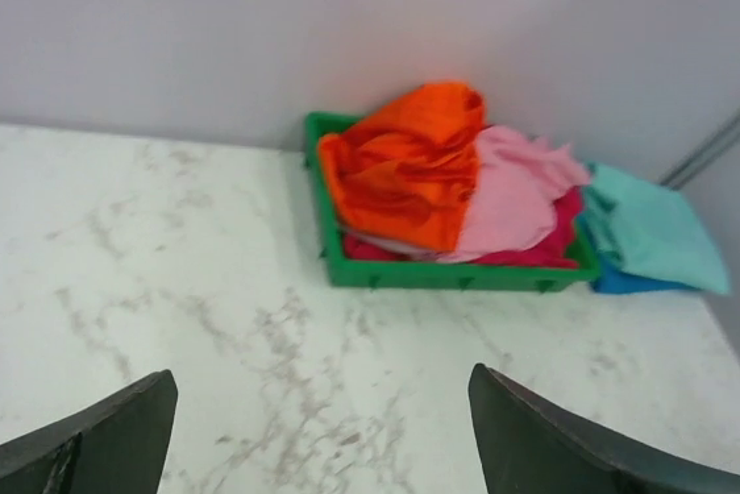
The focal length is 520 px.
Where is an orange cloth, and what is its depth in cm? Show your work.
Position in the image: (402, 167)
Edge pixels: (325, 135), (476, 174)
Span in pixels = sqrt((476 - 325)**2 + (174 - 135)**2) = 156 px
Actual span ~ 18.3 cm
Depth = focal length * actual span / span in pixels = 520 * 18.3 / 156 = 61.0 cm
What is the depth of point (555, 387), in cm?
62.9
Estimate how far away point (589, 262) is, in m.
0.680
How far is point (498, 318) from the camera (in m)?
0.658
